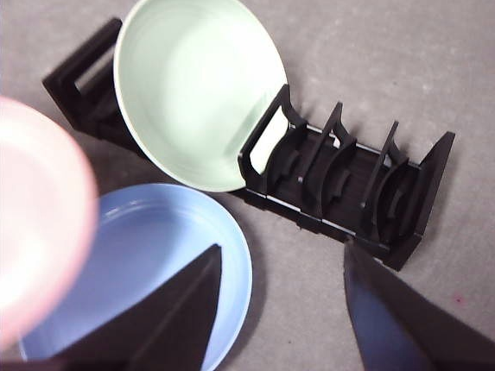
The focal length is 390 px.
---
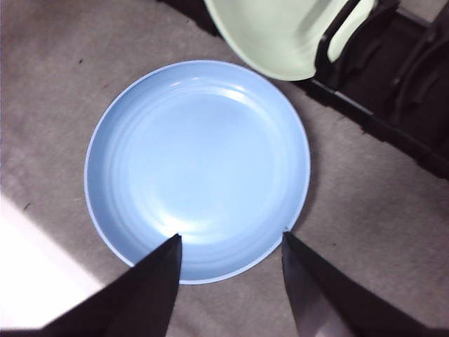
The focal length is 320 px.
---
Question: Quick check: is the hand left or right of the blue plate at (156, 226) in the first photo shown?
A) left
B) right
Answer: B) right

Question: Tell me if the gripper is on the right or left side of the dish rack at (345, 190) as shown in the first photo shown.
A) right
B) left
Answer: B) left

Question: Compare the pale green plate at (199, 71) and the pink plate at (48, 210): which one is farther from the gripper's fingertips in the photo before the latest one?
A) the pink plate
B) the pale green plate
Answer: B) the pale green plate

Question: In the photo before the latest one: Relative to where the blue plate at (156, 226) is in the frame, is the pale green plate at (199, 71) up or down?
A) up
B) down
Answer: A) up

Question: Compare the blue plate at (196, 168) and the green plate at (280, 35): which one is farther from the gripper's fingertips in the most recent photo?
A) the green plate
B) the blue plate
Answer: A) the green plate

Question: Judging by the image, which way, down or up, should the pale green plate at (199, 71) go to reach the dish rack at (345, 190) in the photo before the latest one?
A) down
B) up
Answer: A) down

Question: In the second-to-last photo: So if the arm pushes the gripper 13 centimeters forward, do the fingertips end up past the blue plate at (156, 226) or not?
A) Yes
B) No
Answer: B) No

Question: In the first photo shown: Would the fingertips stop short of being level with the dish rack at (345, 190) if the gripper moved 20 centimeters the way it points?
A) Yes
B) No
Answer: A) Yes

